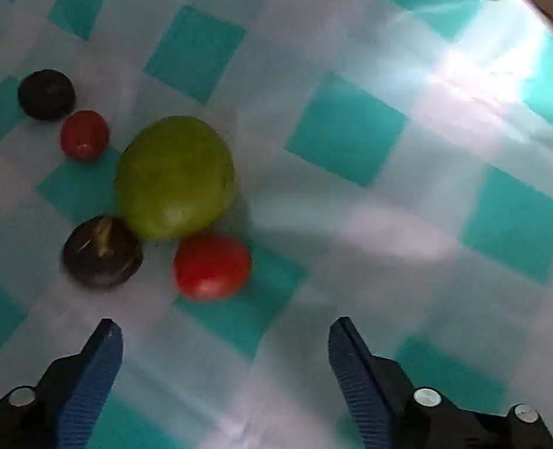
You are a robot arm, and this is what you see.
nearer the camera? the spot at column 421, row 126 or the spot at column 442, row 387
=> Measured from the camera, the closer of the spot at column 421, row 126 and the spot at column 442, row 387 is the spot at column 442, row 387.
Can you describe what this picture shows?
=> A dark two-fingered gripper is above a checked surface where a large green round object sits in a cluster with smaller red and dark brown round ones.
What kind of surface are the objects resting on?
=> They are resting on a surface with a teal and pale checked pattern.
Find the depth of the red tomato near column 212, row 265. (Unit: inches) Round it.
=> The depth of the red tomato near column 212, row 265 is 6 inches.
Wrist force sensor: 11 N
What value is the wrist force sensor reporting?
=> The wrist force sensor is reporting 11 N.
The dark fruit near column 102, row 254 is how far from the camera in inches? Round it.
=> The camera is separated from the dark fruit near column 102, row 254 by 6 inches.
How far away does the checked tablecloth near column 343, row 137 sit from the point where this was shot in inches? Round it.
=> The range from the camera to the checked tablecloth near column 343, row 137 is 8 inches.
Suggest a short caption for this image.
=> Gripper near colorful fruit-like objects
